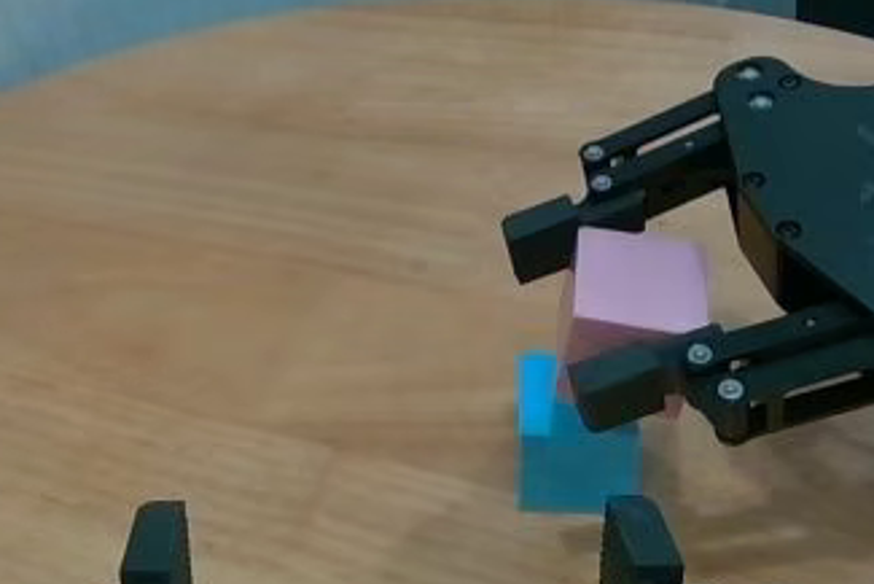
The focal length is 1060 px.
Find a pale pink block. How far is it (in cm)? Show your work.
Pixel: (638, 283)
Opposite edges: (566, 297), (705, 297)
Apparent size = 705 − 566 = 139 px
Real size ≈ 3.1 cm
Depth = focal length × real size ÷ apparent size = 1060 × 3.1 ÷ 139 = 23.6 cm
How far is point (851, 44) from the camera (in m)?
0.457
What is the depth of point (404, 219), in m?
0.393
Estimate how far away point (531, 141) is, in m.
0.425
